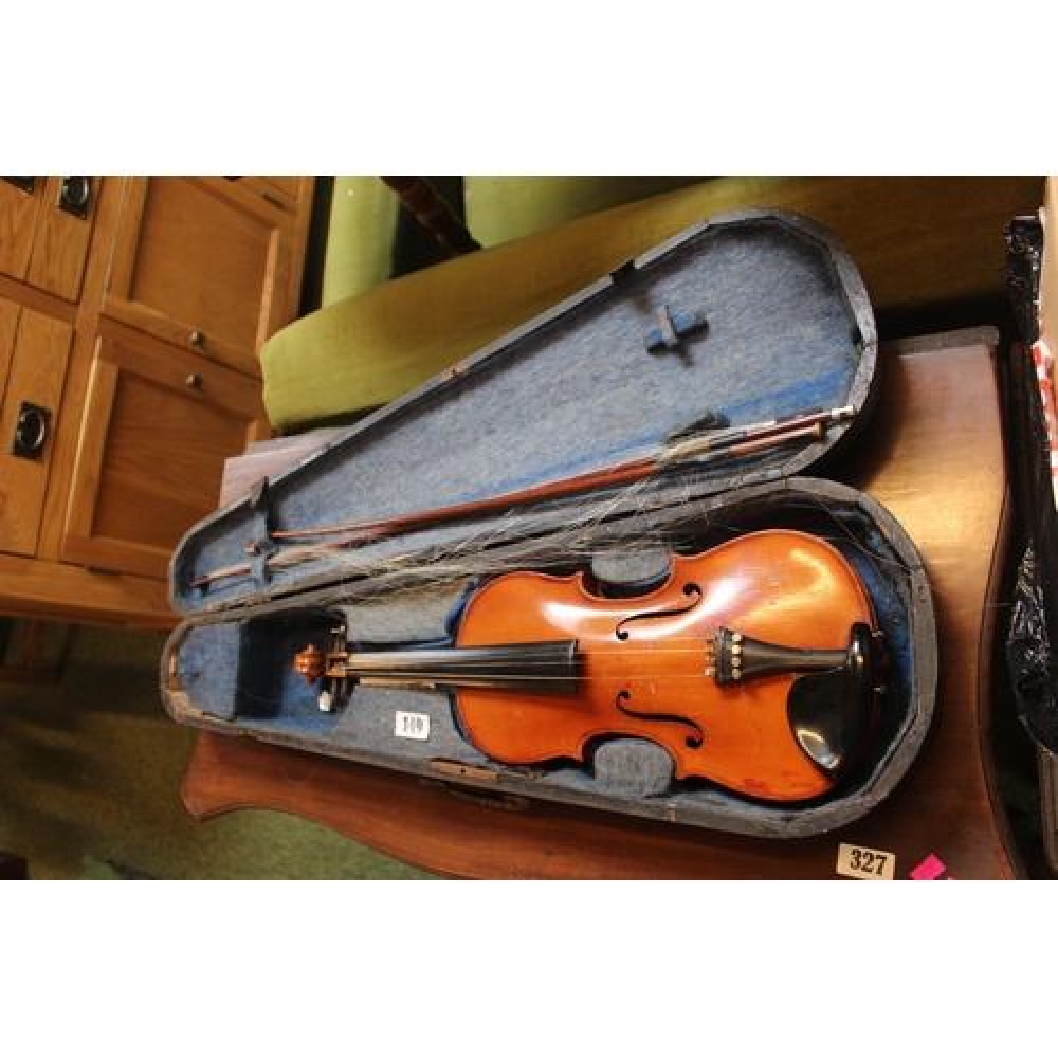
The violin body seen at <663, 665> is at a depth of 1.10 m.
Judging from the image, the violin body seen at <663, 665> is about 0.56 m long.
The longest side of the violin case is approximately 0.85 m.
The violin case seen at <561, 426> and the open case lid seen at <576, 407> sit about 0.03 m from each other.
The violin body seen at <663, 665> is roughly 0.21 m across.
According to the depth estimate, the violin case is 1.28 m from the camera.
